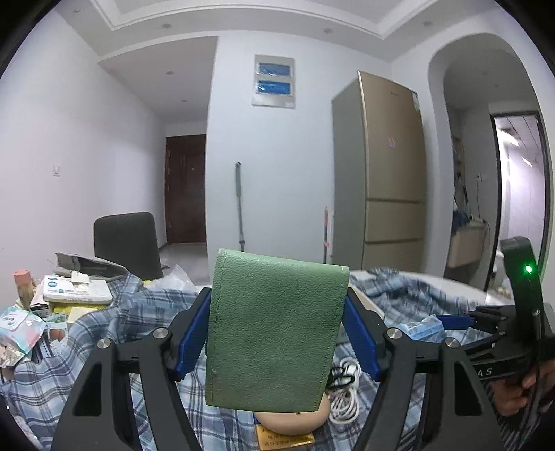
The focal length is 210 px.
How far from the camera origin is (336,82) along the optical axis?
1.438 meters

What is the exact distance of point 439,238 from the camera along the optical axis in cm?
138.8

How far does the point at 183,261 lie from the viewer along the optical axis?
10.006ft

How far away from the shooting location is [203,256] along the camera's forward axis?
3345 millimetres

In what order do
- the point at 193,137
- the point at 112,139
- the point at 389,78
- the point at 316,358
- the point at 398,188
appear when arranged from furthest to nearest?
the point at 193,137, the point at 112,139, the point at 389,78, the point at 398,188, the point at 316,358

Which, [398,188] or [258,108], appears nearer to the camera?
[398,188]

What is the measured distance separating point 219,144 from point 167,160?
2.985 meters

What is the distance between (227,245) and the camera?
59.39 inches

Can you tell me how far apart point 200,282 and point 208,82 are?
2525mm

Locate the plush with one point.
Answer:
(295, 420)

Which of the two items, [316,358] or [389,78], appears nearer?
[316,358]

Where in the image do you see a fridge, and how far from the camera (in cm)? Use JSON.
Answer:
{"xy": [382, 180], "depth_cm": 111.3}

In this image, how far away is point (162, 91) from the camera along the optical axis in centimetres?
211.4

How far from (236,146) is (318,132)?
0.632m

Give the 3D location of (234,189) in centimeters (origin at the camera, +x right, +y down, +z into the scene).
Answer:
(-30.1, -31.7, 145.9)

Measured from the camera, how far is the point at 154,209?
3.272 metres

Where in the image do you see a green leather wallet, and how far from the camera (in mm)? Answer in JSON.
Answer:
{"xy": [274, 330], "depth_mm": 94}

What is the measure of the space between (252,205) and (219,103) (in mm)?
829

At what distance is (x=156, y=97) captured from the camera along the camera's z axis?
228.2 cm

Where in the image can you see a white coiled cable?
(343, 399)

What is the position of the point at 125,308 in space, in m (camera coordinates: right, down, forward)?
(-0.240, 0.117, 0.260)
